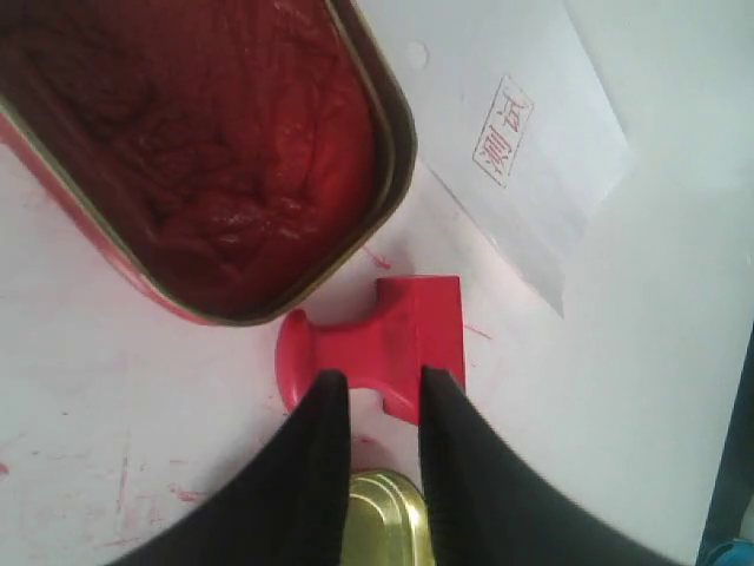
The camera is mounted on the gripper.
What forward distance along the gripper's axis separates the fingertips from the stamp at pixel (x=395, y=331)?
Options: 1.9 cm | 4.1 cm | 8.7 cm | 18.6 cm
4.1 cm

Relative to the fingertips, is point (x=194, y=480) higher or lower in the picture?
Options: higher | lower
lower

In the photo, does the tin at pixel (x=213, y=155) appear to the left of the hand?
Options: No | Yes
Yes

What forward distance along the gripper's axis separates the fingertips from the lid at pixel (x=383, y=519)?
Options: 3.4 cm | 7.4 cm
3.4 cm

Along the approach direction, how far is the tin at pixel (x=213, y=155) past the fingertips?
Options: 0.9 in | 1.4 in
1.4 in

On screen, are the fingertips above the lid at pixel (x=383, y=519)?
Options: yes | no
yes

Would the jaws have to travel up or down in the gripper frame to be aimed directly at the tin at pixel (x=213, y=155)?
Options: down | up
up

